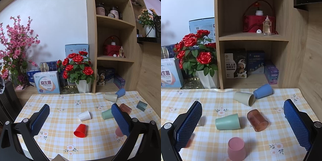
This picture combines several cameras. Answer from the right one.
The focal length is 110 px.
- length (the blue cup seen at (263, 91)): 0.121 meters
- the beige cup seen at (244, 98) end-to-end length: 0.127 meters
- estimated width of the beige cup seen at (244, 98): 0.066 meters
- the blue cup seen at (263, 91) width: 0.068 meters
- the beige cup seen at (244, 98) camera distance: 0.600 meters
- Distance (the green cup seen at (227, 122), the blue cup seen at (263, 91)): 0.303 meters
